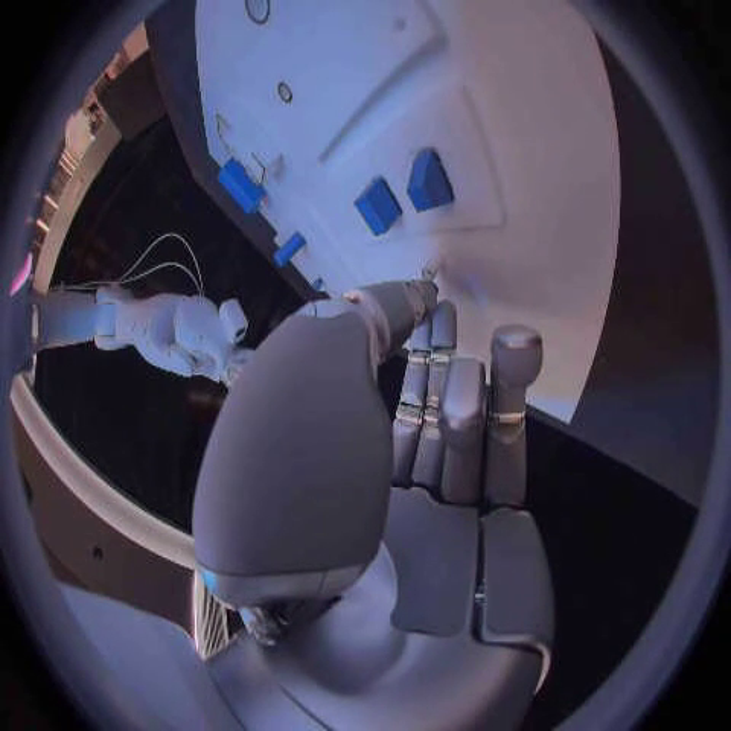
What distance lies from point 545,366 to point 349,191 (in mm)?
171

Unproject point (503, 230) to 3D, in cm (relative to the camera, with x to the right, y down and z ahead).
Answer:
(6.1, -4.9, 7.4)

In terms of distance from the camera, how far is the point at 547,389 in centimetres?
13.2

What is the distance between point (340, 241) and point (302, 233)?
75 millimetres

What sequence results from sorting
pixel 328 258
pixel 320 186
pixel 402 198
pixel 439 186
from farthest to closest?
1. pixel 328 258
2. pixel 320 186
3. pixel 402 198
4. pixel 439 186

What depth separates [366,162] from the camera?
92 millimetres

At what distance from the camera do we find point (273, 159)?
0.13 meters

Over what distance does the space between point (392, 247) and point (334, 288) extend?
0.557 ft

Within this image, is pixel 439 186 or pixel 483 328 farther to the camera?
pixel 483 328

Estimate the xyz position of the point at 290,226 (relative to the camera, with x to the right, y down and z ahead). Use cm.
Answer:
(-9.9, -14.0, 22.7)

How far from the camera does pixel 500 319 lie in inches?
4.61

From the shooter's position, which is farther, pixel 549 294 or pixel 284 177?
pixel 284 177

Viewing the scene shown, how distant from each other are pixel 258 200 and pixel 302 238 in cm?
7.6

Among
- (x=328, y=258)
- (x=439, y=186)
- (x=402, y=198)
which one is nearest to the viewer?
(x=439, y=186)

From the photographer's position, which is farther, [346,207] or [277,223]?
[277,223]

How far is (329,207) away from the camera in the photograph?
148 mm

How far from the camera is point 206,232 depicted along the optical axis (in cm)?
44.2

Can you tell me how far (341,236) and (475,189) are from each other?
130 mm

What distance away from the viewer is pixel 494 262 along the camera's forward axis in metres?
0.09

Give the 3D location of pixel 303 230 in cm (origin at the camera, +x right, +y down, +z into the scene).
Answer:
(-7.4, -12.4, 21.2)

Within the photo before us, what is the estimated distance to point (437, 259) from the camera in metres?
0.12

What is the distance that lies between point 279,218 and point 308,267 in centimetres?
7.5

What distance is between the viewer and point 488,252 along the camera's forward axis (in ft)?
0.29
